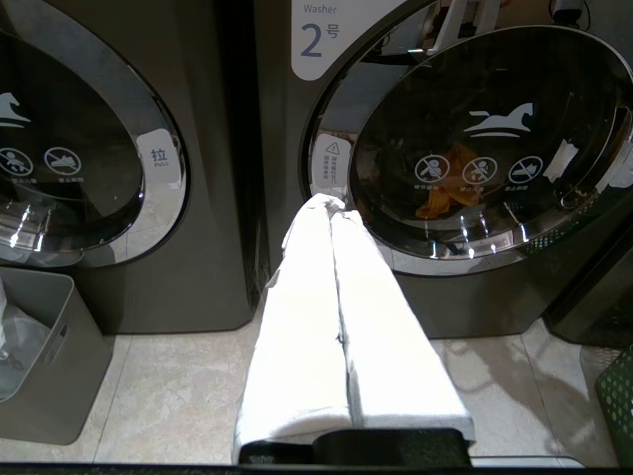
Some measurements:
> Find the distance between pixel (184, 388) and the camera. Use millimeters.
Around 1017 mm
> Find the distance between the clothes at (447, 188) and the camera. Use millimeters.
Around 746 mm
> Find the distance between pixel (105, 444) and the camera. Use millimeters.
Around 927 mm
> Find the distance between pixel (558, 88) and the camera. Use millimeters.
Around 616 mm
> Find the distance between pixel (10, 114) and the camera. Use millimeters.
Around 598 mm
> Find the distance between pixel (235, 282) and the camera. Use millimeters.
Around 972 mm
